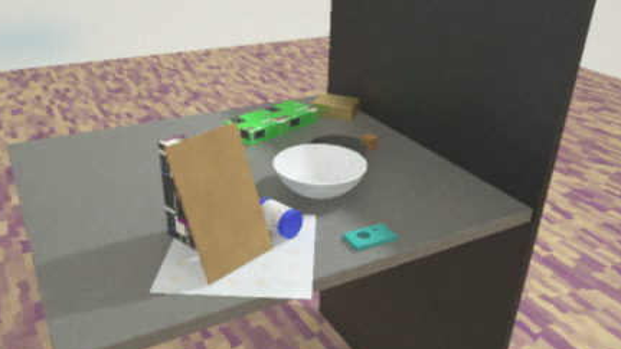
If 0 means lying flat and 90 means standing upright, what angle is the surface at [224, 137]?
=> 68°
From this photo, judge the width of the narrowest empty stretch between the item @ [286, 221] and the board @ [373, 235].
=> 0.074m
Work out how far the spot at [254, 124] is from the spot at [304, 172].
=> 0.250m
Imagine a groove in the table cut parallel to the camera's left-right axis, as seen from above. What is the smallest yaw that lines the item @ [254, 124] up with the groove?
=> 46°
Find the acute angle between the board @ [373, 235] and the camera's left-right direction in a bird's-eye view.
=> 27°
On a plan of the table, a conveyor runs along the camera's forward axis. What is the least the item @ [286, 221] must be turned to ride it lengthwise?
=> 50°
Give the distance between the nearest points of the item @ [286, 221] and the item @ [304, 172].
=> 0.064m
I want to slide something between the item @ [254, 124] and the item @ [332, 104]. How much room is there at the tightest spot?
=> 0.021m
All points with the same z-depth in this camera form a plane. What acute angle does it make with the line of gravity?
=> 26°
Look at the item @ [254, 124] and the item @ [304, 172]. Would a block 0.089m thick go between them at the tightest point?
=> Yes
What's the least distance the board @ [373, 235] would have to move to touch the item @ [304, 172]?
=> 0.102m
